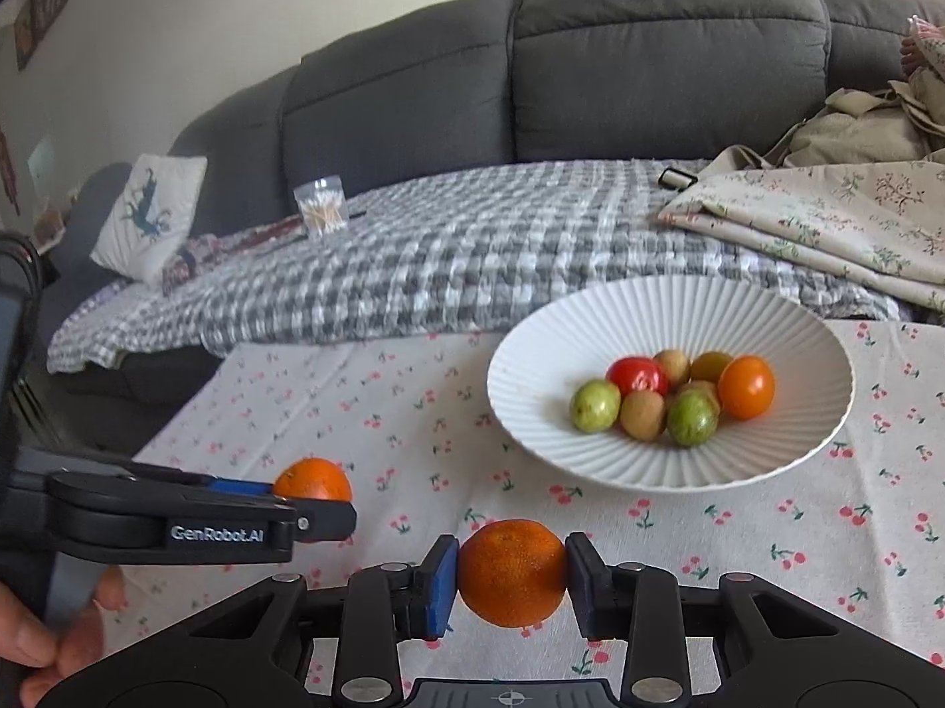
Is the orange tomato located at x=746, y=382 on the right-hand or left-hand side of the white ribbed bowl located at x=569, y=343 in this picture?
Options: right | left
=> right
In the photo, is the cherry-print cloth located at x=912, y=529 right or left of the red tomato located at x=631, y=373?
Options: right | left
=> right
Look at the red tomato located at x=631, y=373. Is the cherry-print cloth located at x=912, y=529 farther from the camera than that, or closer?
Options: closer | farther
=> closer
As the frame is displayed, does the cherry-print cloth located at x=912, y=529 sit down or up from the white ribbed bowl located at x=569, y=343?
Options: up | down
=> down
Does the green fruit located at x=595, y=406 measure under 0.01 metres across?
Options: Yes | No
=> No
With respect to the red tomato located at x=631, y=373, does the cherry-print cloth located at x=912, y=529 appear down or up in the frame?
Options: up | down
=> down
